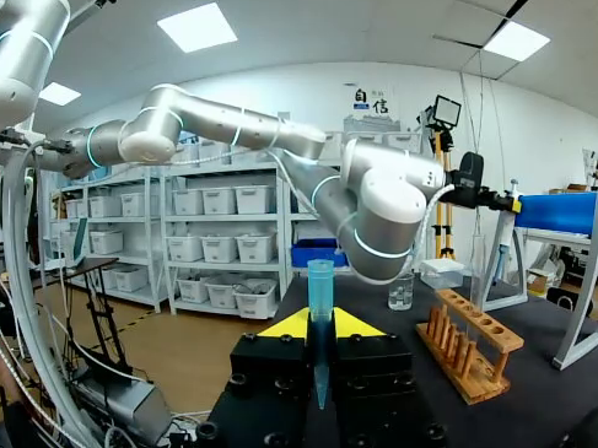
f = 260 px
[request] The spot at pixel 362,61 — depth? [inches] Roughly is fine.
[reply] Somewhere near 95 inches.
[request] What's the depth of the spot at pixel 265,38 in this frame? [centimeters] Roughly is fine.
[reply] The depth is 202 centimeters.
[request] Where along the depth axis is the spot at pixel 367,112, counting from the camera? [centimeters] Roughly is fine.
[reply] It's roughly 244 centimeters from the lens.
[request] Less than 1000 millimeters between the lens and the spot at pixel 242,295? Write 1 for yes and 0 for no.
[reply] 0
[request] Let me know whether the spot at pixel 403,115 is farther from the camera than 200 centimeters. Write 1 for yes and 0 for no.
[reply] 1
